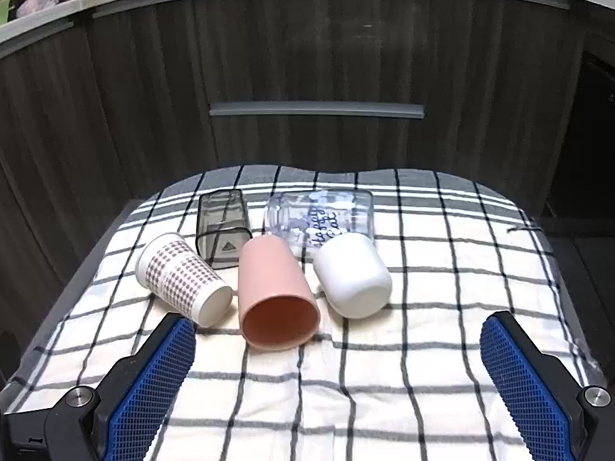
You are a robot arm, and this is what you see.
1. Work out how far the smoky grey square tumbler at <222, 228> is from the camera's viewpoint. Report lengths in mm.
approx. 415 millimetres
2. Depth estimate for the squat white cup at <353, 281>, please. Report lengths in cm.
approx. 35.1 centimetres
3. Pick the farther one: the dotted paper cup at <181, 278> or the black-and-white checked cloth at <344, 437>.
the dotted paper cup
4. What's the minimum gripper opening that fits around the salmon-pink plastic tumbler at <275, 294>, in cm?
approx. 6.4 centimetres
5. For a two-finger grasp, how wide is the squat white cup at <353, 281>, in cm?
approx. 6.4 centimetres
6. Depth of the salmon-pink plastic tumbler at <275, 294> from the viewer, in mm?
approx. 314 millimetres
